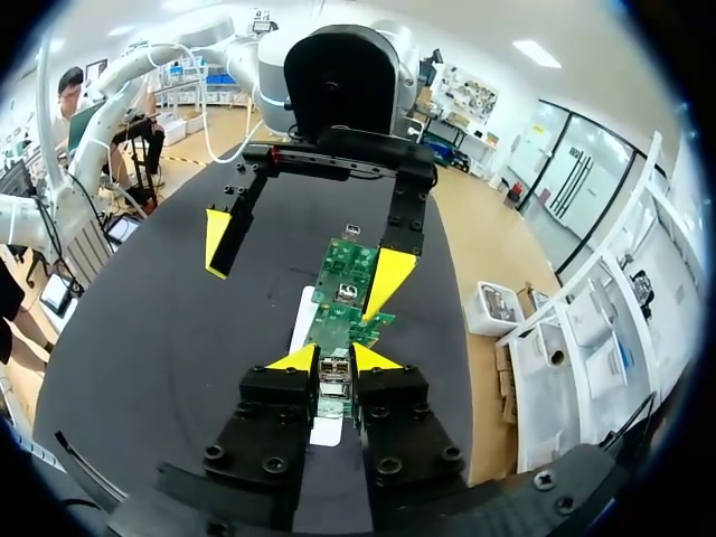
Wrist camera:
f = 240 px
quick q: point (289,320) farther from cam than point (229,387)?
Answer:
yes
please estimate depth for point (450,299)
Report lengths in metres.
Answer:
about 0.43 m
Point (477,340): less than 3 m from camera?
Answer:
yes
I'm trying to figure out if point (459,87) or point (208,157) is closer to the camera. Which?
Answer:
point (208,157)
